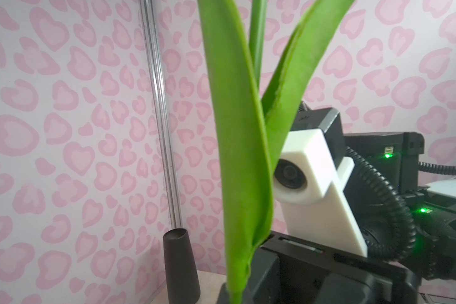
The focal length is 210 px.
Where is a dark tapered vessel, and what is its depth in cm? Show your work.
Location: (181, 273)
Opposite edges: (165, 271), (196, 267)
Apparent size = √((196 - 165)² + (271 - 267)²) = 31 px
True size ≈ 8.8 cm
Distance = focal length × true size / apparent size = 210 × 8.8 / 31 = 59.6 cm
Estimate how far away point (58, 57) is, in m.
0.475
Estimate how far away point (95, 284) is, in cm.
54.0
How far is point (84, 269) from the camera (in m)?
0.516
